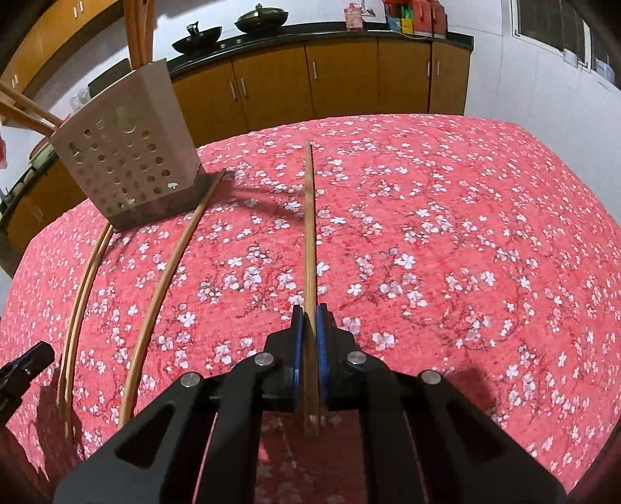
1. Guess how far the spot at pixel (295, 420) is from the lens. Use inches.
Looks like 3.8 in.
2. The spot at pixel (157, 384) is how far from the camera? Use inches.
The depth is 4.3 in.
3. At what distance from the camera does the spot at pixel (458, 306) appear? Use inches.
The depth is 4.8 in.
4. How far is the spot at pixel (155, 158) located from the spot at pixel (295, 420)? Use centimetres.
Somewhere around 21.4 cm.
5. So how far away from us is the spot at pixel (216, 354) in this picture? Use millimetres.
121 mm.
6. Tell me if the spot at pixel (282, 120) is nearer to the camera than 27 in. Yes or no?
no
